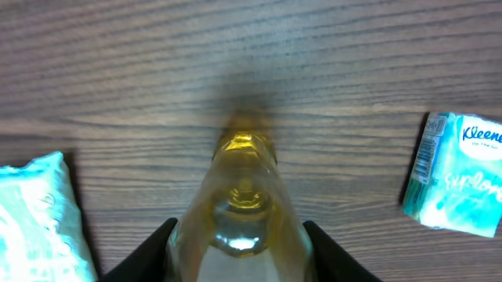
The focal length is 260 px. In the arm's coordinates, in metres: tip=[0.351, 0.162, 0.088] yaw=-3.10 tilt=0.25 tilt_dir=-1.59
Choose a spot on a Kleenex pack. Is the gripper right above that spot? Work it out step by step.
Kleenex pack: pixel (453, 193)
Going straight down, the gripper lands at: (247, 164)
Error right in the image: about 0.134 m
Error up in the image: about -0.012 m
Image right, in the arm's axes = (cos(yaw), sin(yaw)) = (cos(-3.10), sin(-3.10)) = (-0.999, -0.042)
Image up, in the arm's axes = (-sin(yaw), cos(yaw)) = (0.042, -0.999)
Move = error right * image right + error up * image up = 0.134 * (-0.999, -0.042) + (-0.012) * (0.042, -0.999) = (-0.134, 0.006) m
Target = tip + move = (0.351, 0.162) + (-0.134, 0.006) = (0.217, 0.168) m
Length of the move = sqrt((-0.134)^2 + 0.006^2) = 0.134 m
Lined up (within 0.02 m)? 0.134 >= 0.02, so no
